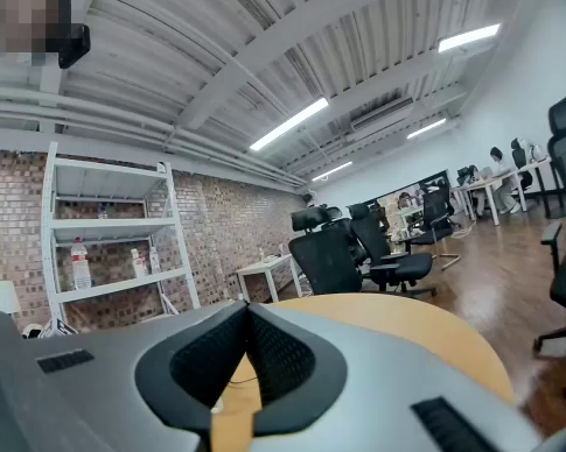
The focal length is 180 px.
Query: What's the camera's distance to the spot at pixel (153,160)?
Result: roughly 5.8 ft
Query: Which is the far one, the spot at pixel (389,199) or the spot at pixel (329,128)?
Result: the spot at pixel (389,199)
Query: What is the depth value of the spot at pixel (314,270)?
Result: roughly 4.2 ft
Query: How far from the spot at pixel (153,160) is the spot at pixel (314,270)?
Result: roughly 7.3 ft
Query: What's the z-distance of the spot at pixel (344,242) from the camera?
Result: roughly 4.7 ft
